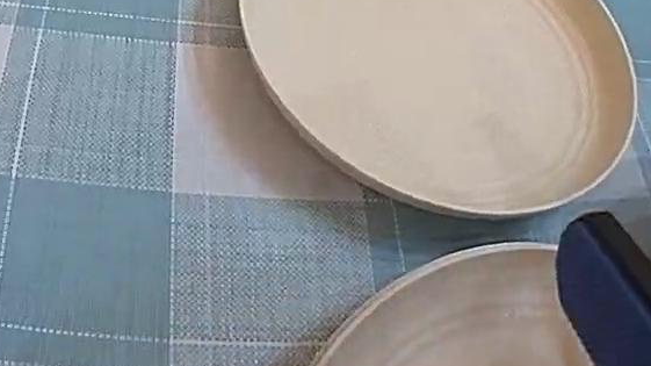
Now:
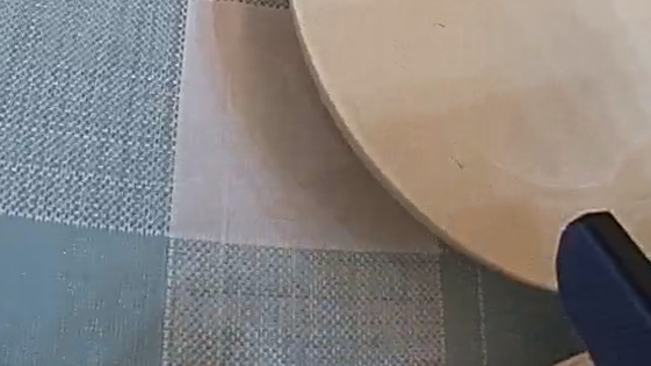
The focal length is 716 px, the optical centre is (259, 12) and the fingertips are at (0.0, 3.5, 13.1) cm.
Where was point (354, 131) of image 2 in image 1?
[299, 121]
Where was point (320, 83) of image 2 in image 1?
[272, 92]
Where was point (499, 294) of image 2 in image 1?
[411, 219]
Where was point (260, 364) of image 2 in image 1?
[239, 273]
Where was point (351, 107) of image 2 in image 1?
[295, 105]
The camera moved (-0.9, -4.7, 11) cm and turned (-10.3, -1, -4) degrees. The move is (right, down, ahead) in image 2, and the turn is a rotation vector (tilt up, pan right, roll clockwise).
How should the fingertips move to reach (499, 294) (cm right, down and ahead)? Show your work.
Match in image 1: (411, 219)
Lens distortion: large, but it has little effect on this depth
Corrected for the turn = (411, 219) rotated by (10.3, 1, 4) degrees = (409, 96)
Parallax in y = 96 − 294 = -198 px
Pixels from centre = 96 − 12 = 84 px
Depth = (focal length × move down − pixels from centre × move ahead) / parallax = (716 × (-4.7) − 84 × 11) / (-198) = (-3365.2 − 924) / (-198) = -4289.2 / (-198) = 21.7 cm
Right of the camera ≈ 8.1 cm
Down from the camera ≈ 9.5 cm
Offset = (right, down, depth) − fingertips = (8.1, 9.5, 21.7) − (0.0, 3.5, 13.1) = (8.1, 6.0, 8.6) cm
Would closing now pinch that exact spot? no
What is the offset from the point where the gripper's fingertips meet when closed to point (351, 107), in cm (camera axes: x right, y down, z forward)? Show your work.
Match in image 1: (295, 105)
Lens distortion: small
Corrected for the turn = (295, 105) rotated by (10.3, 1, 4) degrees = (305, -21)
Parallax in y = -21 − 107 = -128 px
Pixels from centre = -21 − 12 = -33 px
Depth = (focal length × move down − pixels from centre × move ahead) / parallax = (716 × (-4.7) − (-33) × 11) / (-128) = (-3365.2 − (-363)) / (-128) = -3002.2 / (-128) = 23.5 cm
Right of the camera = (x − centre x) × depth / focal length = (351 − 259) × 23.5 / 716 = 3.0 cm
Down from the camera = (y − centre y) × depth / focal length = (107 − 12) × 23.5 / 716 = 3.1 cm
Offset = (right, down, depth) − fingertips = (3.0, 3.1, 23.5) − (0.0, 3.5, 13.1) = (3.0, -0.4, 10.4) cm
Would closing now pinch that exact spot? no
